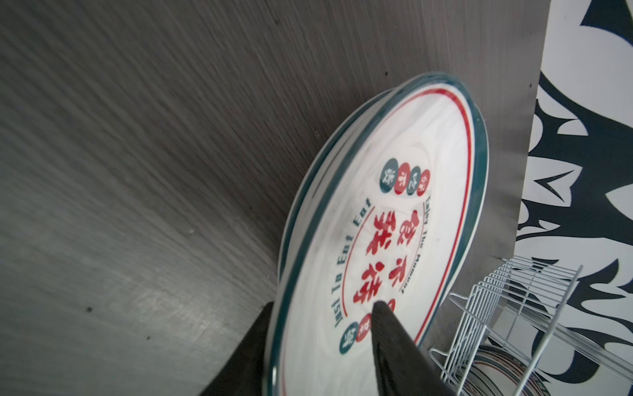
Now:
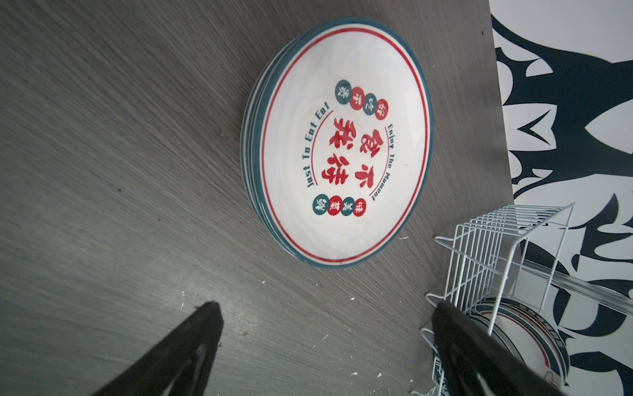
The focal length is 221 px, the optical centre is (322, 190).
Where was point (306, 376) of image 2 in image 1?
out of view
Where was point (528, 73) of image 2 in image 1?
[560, 131]
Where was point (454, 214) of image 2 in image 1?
[468, 269]
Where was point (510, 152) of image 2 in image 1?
[522, 201]
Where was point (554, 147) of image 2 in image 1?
[568, 204]
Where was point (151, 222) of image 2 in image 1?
[136, 344]
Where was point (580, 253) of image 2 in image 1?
[565, 302]
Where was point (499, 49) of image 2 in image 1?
[537, 101]
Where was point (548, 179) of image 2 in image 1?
[553, 232]
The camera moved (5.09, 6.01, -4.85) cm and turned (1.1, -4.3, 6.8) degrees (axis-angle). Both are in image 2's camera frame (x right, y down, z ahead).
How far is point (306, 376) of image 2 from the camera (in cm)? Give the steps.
In image 1: out of view, so can't triangulate
Depth by eye: about 28.2 cm
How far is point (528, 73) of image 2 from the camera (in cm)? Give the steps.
In image 1: (560, 131)
Lens distortion: small, but non-square pixels can throw off triangulation
Depth by eye: about 39.5 cm
